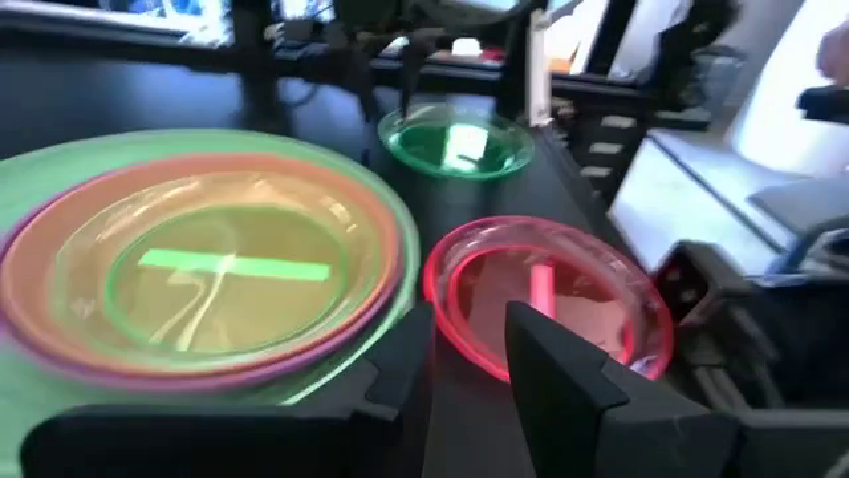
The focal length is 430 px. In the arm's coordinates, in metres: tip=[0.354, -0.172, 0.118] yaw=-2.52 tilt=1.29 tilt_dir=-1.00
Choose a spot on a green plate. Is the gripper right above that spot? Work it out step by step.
Green plate: pixel (40, 173)
Where the gripper would land: below the image
Gap right in the image ≈ -0.232 m
Gap up in the image ≈ 0.152 m
Image right, in the arm's axes = (cos(yaw), sin(yaw)) = (cos(-2.52), sin(-2.52)) = (-0.813, -0.582)
Image up, in the arm's axes = (-sin(yaw), cos(yaw)) = (0.582, -0.813)
Move = gap right × image right + gap up × image up = -0.232 × (-0.813, -0.582) + 0.152 × (0.582, -0.813) = (0.277, 0.011) m
New position = tip + move = (0.354, -0.172) + (0.277, 0.011) = (0.631, -0.161) m
Distance to move = √(0.277² + 0.011²) = 0.277 m
Lined up (within 0.02 m)? 0.277 ≥ 0.02, so no
